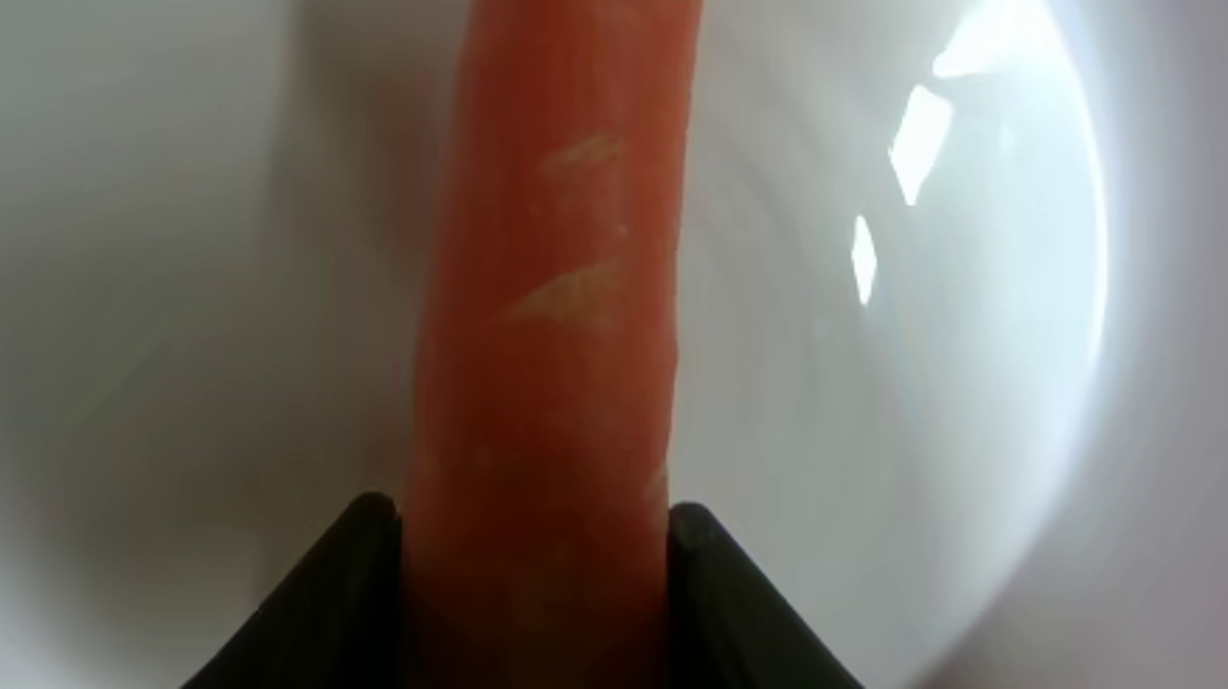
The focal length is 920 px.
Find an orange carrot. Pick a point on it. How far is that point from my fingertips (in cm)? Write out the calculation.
Where the fingertips would meet: at (521, 542), depth: about 9.5 cm
Orange carrot: at (549, 333), depth: about 7.2 cm
Ahead = object depth - fingertip depth = 7.2 - 9.5 = -2.3 cm
Right of the fingertips: about 0.2 cm
Down from the fingertips: about -2.5 cm
Total distance = sqrt(ahead^2 + right^2 + down^2) = sqrt((-2.3)^2 + 0.2^2 + (-2.5)^2) = 3.4 cm
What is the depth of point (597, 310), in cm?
7.2
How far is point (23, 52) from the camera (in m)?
0.088
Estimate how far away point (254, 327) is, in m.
0.101
